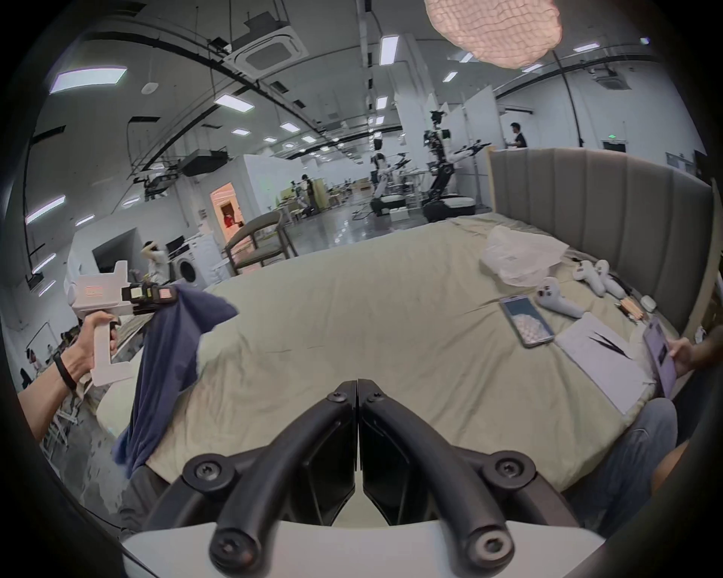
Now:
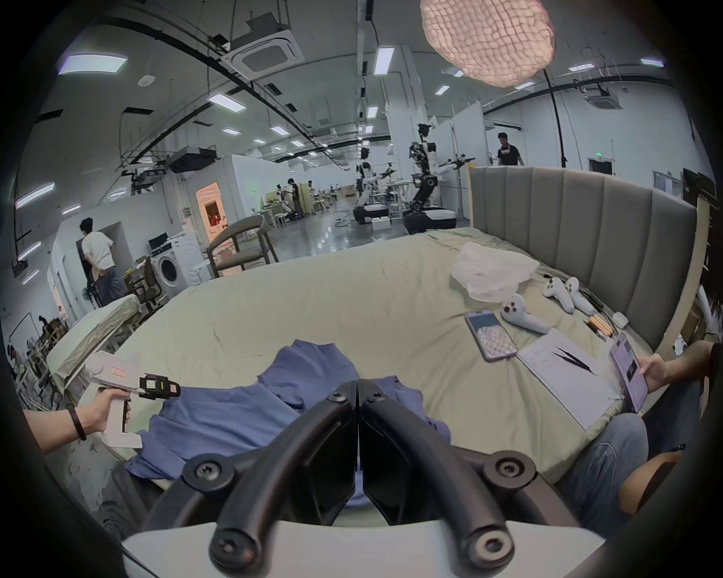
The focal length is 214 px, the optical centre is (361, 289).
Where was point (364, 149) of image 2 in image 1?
[376, 140]
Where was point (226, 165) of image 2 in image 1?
[239, 166]
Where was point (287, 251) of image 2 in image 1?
[305, 247]
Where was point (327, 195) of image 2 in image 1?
[342, 189]
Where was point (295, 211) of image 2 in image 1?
[311, 207]
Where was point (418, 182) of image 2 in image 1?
[435, 170]
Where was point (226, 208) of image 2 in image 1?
[242, 207]
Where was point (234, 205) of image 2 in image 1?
[250, 204]
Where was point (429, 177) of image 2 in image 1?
[445, 164]
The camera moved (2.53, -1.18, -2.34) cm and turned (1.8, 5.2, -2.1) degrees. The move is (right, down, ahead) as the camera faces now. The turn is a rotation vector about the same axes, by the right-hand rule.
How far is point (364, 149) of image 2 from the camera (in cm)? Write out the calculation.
In image 1: (376, 140)
Lens distortion: too large to triangulate
Depth by eye ≈ 367.8 cm
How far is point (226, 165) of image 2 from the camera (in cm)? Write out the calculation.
In image 1: (239, 166)
Lens distortion: too large to triangulate
Depth by eye ≈ 540.7 cm
